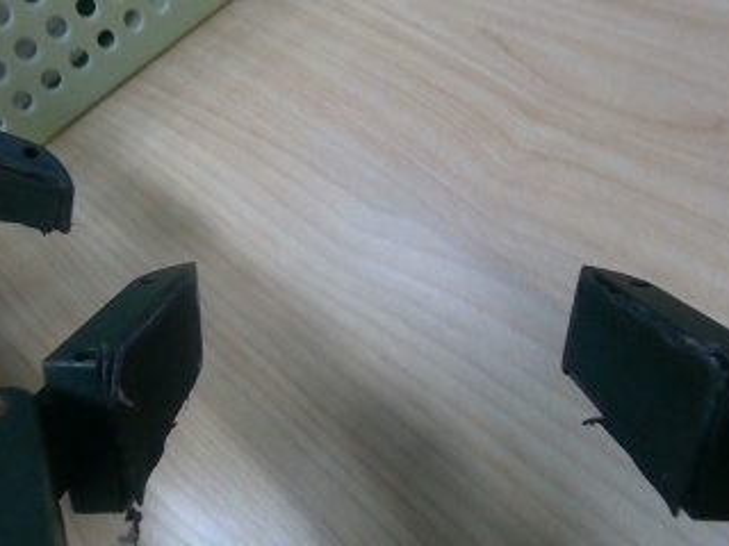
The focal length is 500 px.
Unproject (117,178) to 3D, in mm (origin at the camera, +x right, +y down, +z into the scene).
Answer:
(-103, -40, 200)

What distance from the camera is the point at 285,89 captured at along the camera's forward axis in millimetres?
212

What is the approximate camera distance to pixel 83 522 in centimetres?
12.9

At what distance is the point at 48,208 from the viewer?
0.114 m

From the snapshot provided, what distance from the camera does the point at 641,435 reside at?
0.080 metres

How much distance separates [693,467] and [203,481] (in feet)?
0.393

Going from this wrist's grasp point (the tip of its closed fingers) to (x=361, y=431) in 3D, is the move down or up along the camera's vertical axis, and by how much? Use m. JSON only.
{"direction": "down", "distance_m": 0.039}

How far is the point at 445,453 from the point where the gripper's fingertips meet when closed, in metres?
0.053

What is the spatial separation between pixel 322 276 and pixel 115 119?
13.1 centimetres

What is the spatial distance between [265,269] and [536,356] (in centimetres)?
9.1

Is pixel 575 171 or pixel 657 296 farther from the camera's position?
pixel 575 171

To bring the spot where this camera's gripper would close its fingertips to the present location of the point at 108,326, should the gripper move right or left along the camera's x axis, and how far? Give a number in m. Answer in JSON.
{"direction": "left", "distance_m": 0.039}

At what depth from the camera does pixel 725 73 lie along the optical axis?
187mm

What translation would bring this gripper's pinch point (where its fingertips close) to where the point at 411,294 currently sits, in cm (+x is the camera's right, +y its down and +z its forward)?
(1.3, 0.1, 4.8)

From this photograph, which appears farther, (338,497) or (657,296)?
(338,497)

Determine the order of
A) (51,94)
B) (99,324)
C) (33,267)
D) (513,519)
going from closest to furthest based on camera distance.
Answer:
(99,324) < (513,519) < (33,267) < (51,94)

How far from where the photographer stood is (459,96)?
19.8 cm

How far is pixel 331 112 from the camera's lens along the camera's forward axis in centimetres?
20.3

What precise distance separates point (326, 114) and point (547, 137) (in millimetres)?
85

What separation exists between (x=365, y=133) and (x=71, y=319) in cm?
13.0

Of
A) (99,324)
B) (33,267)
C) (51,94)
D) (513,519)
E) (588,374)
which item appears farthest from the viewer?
(51,94)

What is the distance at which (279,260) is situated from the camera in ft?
0.564

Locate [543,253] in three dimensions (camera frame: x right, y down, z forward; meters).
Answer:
(0.057, -0.006, 0.162)

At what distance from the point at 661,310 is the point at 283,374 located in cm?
10.6

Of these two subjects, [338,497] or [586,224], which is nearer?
[338,497]

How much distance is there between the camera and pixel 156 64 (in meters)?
0.232

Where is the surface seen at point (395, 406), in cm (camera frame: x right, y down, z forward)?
(0.9, 3.9, 14.4)
